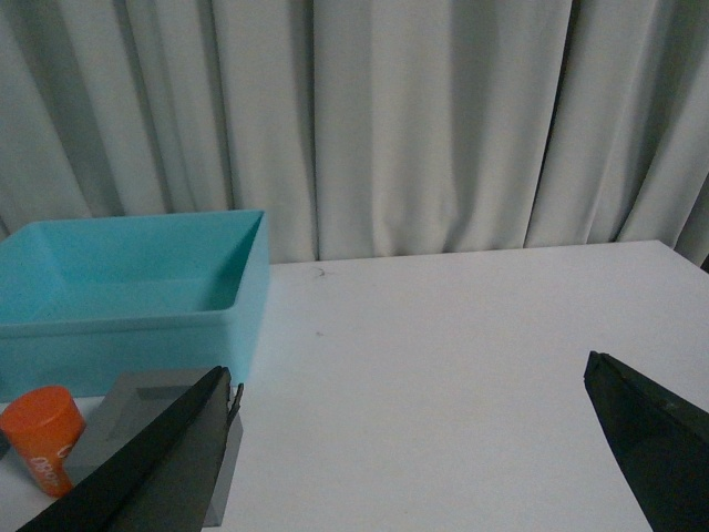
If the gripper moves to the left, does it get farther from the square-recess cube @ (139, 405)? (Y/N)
N

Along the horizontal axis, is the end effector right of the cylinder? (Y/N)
Y

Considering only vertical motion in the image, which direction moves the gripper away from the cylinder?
up

